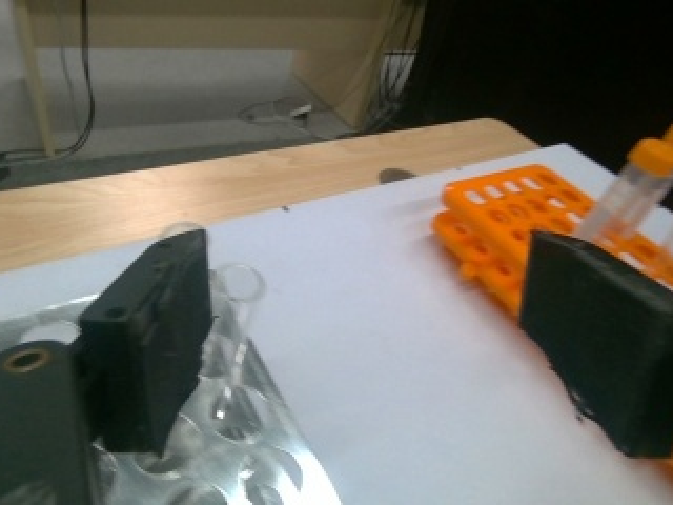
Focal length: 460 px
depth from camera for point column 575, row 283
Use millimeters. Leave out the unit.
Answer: 87
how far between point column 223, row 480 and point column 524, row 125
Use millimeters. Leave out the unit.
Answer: 1337
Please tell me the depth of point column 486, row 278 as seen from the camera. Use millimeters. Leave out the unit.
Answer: 313
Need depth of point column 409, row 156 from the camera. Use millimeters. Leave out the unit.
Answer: 490
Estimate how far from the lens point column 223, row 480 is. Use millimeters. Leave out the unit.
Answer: 128
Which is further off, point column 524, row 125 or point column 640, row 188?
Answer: point column 524, row 125
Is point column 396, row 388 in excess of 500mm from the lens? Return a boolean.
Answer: false
